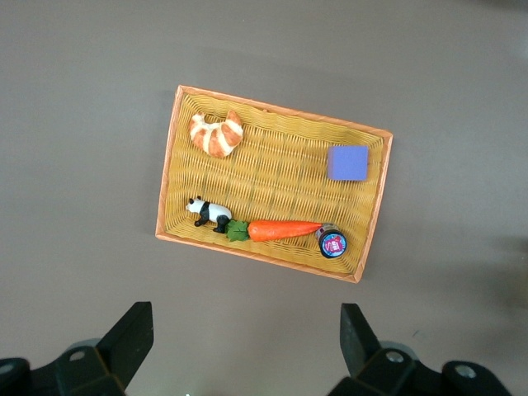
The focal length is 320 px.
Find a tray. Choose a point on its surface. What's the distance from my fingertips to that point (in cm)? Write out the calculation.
Where the fingertips would meet: pixel (246, 322), depth ~ 16.4 cm
Tray: pixel (272, 179), depth ~ 64.3 cm
Forward = object depth - fingertip depth = 64.3 - 16.4 = 47.9 cm
Right of the fingertips ~ 2.2 cm
Down from the fingertips ~ -10.7 cm
Total distance = sqrt(forward**2 + right**2 + down**2) = sqrt(47.9**2 + 2.2**2 + (-10.7)**2) = 49.1 cm
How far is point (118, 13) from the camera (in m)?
0.622
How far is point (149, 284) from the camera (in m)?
0.678
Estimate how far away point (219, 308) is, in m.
0.679
